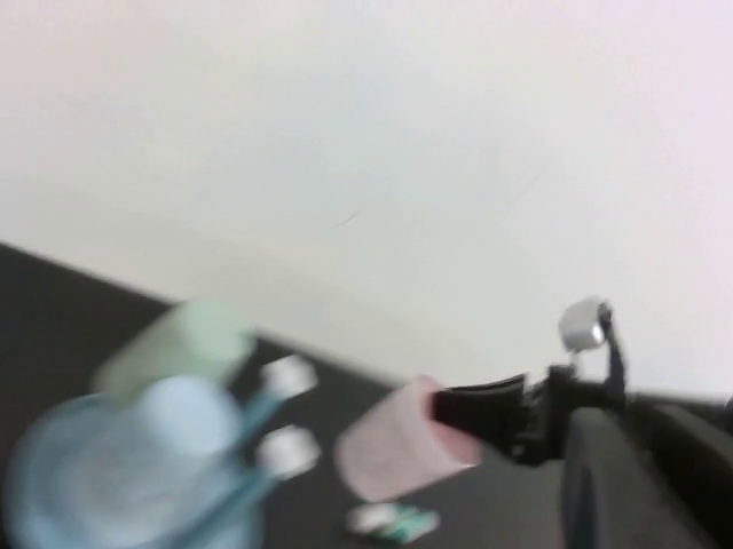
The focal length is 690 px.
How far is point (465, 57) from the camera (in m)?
0.456
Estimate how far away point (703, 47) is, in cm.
47.5
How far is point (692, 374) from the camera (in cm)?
68.3
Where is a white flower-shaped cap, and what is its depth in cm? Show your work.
Position in the image: (289, 452)
Edges: (278, 430), (296, 475)
Span in pixels = sqrt((296 - 278)**2 + (475 - 430)**2) = 48 px
True span ~ 2.7 cm
Depth = focal length * true span / span in pixels = 690 * 2.7 / 48 = 38.8 cm
